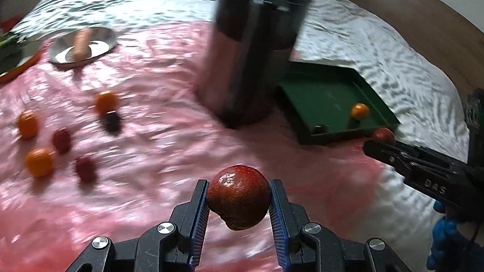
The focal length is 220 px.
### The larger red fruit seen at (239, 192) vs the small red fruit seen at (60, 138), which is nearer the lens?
the larger red fruit

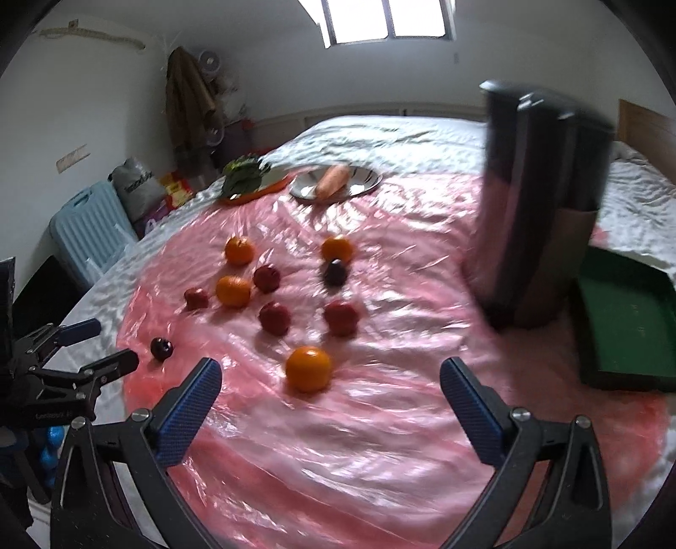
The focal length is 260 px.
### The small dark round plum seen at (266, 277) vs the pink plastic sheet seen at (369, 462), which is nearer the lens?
the pink plastic sheet

